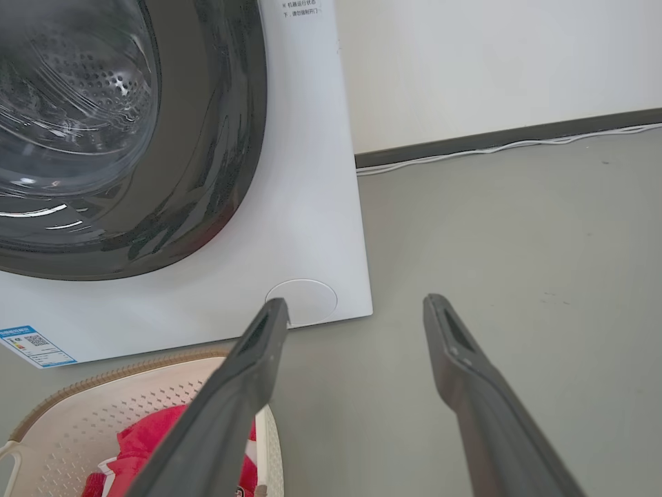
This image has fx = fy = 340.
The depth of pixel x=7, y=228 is 0.357 metres.
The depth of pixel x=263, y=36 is 0.240 metres.
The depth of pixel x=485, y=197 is 0.717 metres.
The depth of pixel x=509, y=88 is 0.775 metres.
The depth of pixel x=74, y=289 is 0.455 metres.
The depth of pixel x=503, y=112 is 0.818 metres.
